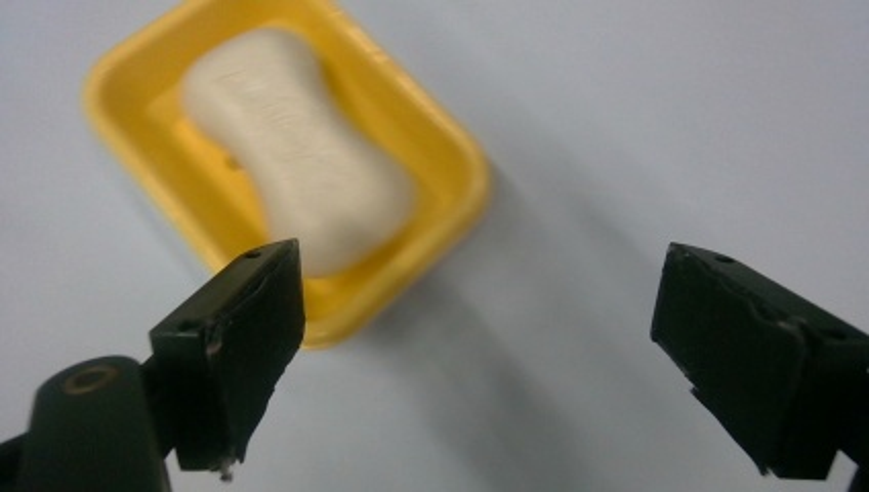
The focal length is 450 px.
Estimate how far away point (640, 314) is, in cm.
17.6
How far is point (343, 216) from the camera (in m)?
0.139
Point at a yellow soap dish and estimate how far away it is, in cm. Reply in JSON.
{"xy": [197, 185], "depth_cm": 16.4}
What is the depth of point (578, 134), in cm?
19.3
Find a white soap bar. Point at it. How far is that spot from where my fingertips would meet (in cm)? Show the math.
Where the fingertips would meet: pixel (468, 280), depth ≈ 11.2 cm
White soap bar: pixel (333, 187), depth ≈ 13.9 cm
Forward = object depth - fingertip depth = 13.9 - 11.2 = 2.7 cm
Right of the fingertips ≈ -4.0 cm
Down from the fingertips ≈ -2.7 cm
Distance = √(forward² + right² + down²) = √(2.7² + (-4.0)² + (-2.7)²) = 5.5 cm
